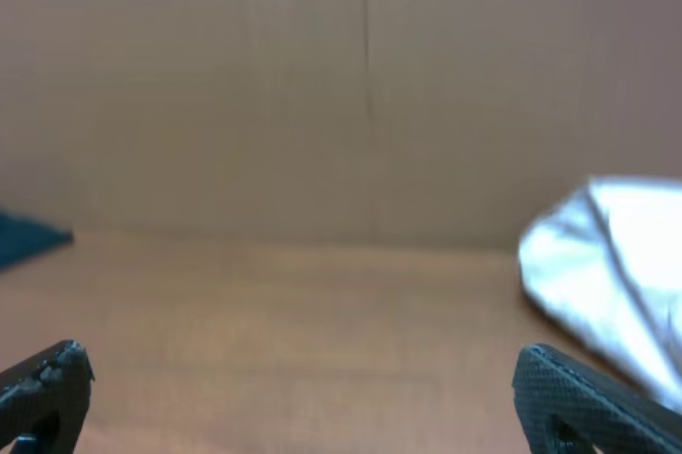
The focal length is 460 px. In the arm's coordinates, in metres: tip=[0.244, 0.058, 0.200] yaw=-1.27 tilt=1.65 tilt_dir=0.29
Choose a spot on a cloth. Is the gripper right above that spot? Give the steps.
Cloth: pixel (636, 255)
Where the gripper would land: below the image
Gap right in the image ≈ 0.272 m
Gap up in the image ≈ 0.264 m
Image right, in the arm's axes = (cos(yaw), sin(yaw)) = (cos(-1.27), sin(-1.27)) = (0.296, -0.955)
Image up, in the arm's axes = (-sin(yaw), cos(yaw)) = (0.955, 0.296)
Move = gap right × image right + gap up × image up = 0.272 × (0.296, -0.955) + 0.264 × (0.955, 0.296) = (0.333, -0.182) m
Goal = tip + move = (0.244, 0.058) + (0.333, -0.182) = (0.577, -0.124) m
Distance to move = √(0.333² + (-0.182)²) = 0.379 m
Lined up (within 0.02 m)? 0.379 ≥ 0.02, so no
